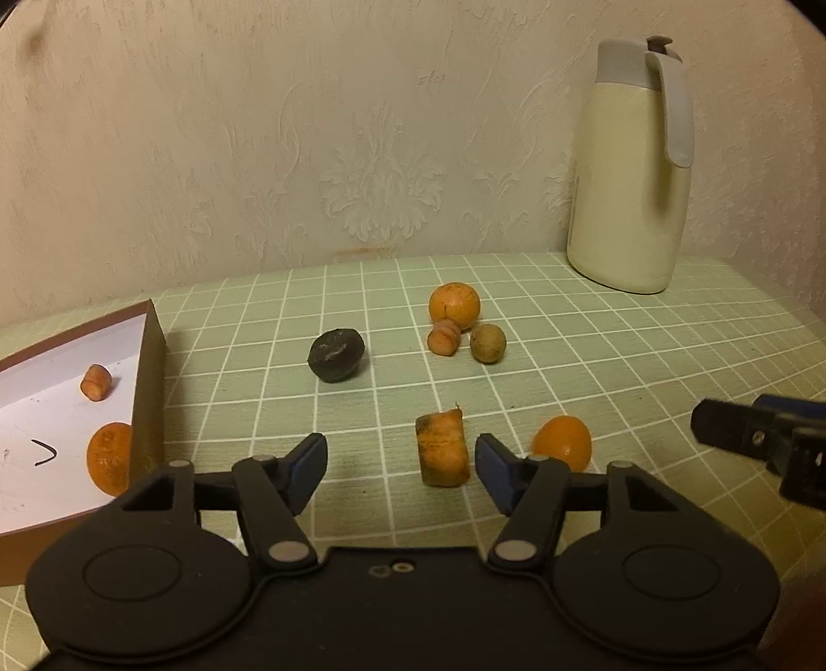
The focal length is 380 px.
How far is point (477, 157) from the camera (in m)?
0.385
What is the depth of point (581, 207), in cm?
35.2
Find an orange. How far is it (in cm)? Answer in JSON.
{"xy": [563, 438], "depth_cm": 16.9}
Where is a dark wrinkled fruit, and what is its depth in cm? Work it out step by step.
Pixel: (336, 352)
Opposite edges: (310, 369), (362, 339)
Apparent span = sqrt((362 - 310)^2 + (369 - 339)^2) = 60 px
Real span: about 3.8 cm
Distance = focal length * real span / apparent span = 380 * 3.8 / 60 = 24.1 cm
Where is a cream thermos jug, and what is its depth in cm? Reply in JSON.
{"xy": [635, 141], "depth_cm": 26.6}
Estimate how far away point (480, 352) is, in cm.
25.2
